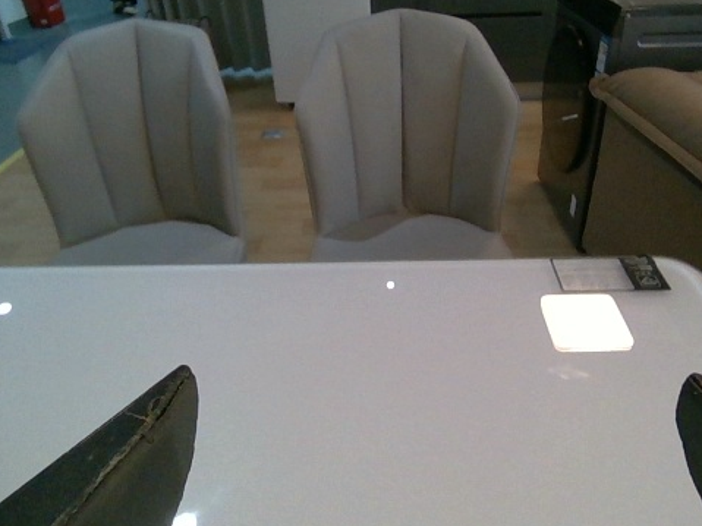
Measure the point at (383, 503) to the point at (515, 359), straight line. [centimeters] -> 22.4
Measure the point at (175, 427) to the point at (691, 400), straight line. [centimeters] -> 8.4
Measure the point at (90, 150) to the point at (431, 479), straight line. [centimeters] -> 111.1
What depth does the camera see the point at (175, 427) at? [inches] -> 3.6
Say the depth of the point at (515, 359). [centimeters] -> 62.2
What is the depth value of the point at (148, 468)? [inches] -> 3.3
